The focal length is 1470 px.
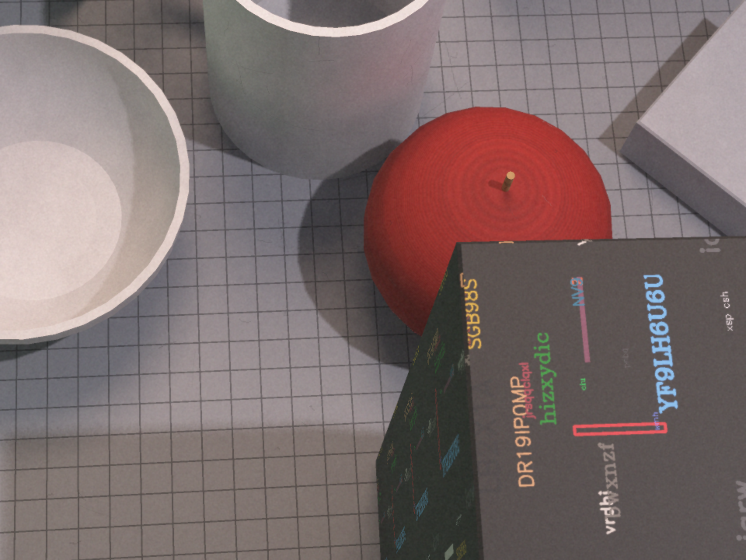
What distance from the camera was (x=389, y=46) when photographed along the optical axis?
0.449 m

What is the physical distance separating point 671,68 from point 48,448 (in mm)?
271

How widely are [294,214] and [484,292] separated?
9.62 inches

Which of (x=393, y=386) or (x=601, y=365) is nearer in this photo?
(x=601, y=365)

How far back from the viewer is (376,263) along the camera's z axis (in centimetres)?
47.8

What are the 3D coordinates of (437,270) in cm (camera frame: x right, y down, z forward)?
(2.0, -0.3, 45.9)

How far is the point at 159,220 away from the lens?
1.662 feet

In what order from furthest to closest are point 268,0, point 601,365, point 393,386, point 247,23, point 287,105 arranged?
point 268,0 → point 393,386 → point 287,105 → point 247,23 → point 601,365

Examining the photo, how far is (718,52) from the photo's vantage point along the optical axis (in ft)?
1.753

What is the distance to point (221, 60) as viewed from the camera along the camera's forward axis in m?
0.485

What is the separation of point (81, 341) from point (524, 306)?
0.254 meters

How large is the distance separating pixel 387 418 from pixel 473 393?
8.84 inches

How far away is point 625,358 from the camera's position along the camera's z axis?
0.292 m

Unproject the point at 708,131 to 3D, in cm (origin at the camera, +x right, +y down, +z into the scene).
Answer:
(12.0, -5.3, 52.4)

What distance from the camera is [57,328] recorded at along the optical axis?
1.531ft

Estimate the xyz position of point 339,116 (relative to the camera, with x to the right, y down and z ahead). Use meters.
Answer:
(-0.011, -0.054, 0.486)

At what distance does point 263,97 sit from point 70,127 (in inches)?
3.34

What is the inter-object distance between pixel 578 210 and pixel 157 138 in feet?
0.490

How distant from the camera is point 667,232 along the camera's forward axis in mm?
540

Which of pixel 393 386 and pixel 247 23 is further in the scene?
pixel 393 386

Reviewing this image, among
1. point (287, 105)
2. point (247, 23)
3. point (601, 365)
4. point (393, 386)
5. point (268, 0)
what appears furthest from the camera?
point (268, 0)

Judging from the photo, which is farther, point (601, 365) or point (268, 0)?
point (268, 0)

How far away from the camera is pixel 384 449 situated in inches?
18.50
